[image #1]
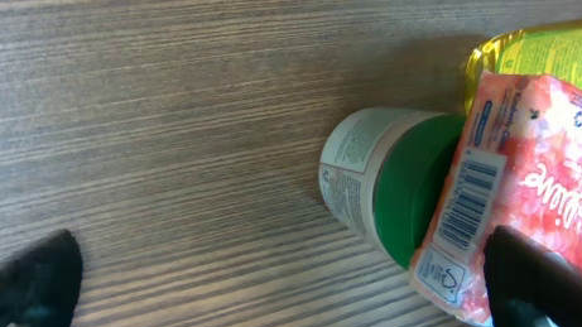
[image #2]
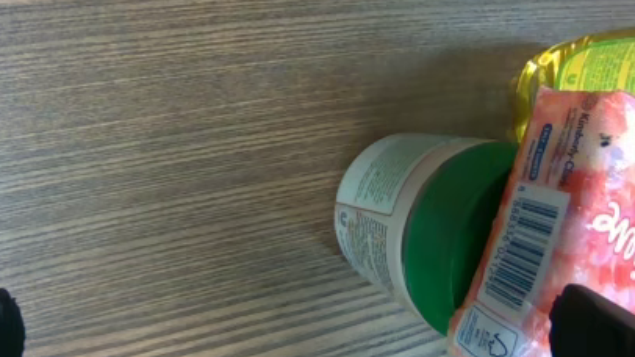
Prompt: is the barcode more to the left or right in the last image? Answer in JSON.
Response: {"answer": "right"}

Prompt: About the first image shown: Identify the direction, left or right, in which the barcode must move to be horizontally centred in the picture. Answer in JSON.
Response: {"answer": "left"}

